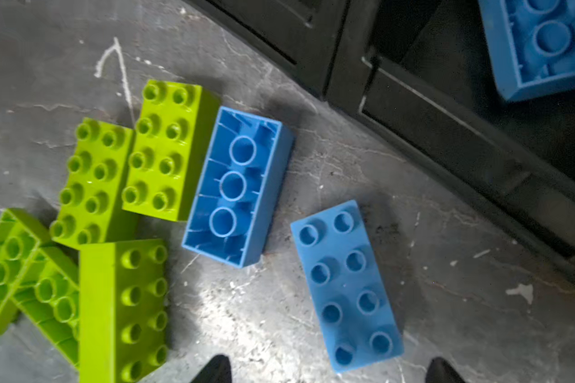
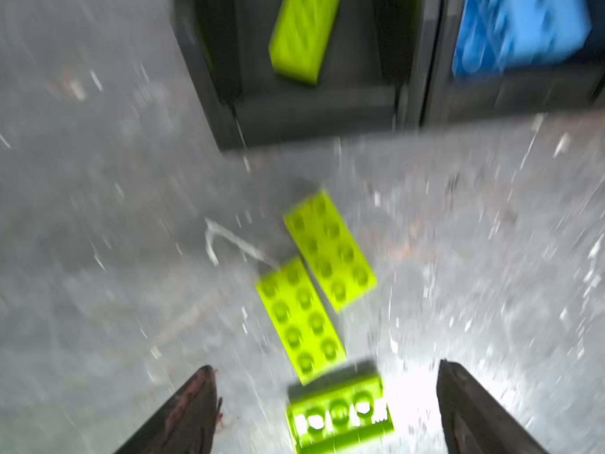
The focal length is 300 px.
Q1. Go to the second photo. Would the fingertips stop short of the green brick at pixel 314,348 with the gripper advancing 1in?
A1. Yes

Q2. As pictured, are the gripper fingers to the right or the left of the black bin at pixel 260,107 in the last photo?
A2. Right

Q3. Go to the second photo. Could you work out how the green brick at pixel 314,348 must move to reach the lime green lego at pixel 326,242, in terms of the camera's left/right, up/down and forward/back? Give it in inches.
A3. 0.3in to the right, 2.4in up, 0.2in forward

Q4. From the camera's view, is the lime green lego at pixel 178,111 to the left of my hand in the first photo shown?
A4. Yes

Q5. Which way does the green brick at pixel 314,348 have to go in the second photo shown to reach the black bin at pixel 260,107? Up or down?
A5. Up

